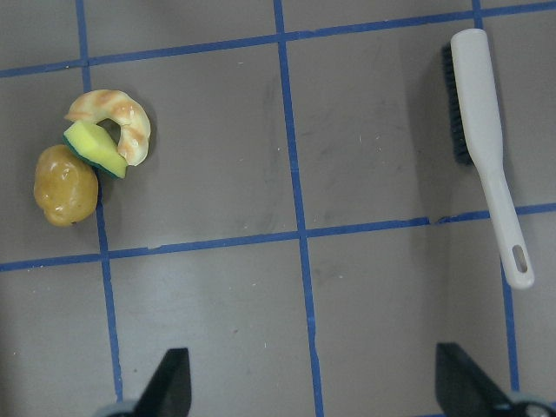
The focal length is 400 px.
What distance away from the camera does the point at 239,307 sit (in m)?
0.49

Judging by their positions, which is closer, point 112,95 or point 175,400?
point 175,400

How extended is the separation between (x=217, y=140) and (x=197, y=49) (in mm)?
113

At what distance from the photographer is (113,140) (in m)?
0.49

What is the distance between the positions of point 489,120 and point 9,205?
1.875 ft

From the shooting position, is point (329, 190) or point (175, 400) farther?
point (329, 190)

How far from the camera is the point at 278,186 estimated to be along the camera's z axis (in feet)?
1.60

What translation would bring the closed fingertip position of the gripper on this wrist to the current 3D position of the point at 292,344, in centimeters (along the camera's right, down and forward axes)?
(0.4, 10.6, 33.2)

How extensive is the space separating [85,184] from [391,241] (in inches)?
14.24

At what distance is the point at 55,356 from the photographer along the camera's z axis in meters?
0.50

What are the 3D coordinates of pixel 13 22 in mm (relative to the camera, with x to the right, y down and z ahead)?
(-328, -232, 495)

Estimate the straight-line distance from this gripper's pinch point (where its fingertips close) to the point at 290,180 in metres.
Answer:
0.34

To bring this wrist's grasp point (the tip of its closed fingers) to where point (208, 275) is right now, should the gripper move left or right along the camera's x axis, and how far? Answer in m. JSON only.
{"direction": "left", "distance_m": 0.099}

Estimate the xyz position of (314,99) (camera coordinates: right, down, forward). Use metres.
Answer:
(0.042, -0.133, 0.486)

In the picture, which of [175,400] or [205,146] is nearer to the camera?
[175,400]

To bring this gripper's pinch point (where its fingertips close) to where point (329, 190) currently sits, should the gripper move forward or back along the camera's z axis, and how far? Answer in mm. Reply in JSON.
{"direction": "forward", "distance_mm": 327}

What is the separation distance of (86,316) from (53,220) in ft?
0.43

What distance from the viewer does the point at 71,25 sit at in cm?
49.3

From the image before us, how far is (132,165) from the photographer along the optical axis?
492 mm

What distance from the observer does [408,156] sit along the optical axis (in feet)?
1.59

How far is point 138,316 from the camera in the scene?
0.50m

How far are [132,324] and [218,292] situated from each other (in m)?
0.11

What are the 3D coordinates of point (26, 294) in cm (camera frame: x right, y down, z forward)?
(-31.4, 10.6, 50.0)

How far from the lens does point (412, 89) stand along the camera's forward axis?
1.583 ft

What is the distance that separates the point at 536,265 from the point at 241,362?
0.38 metres
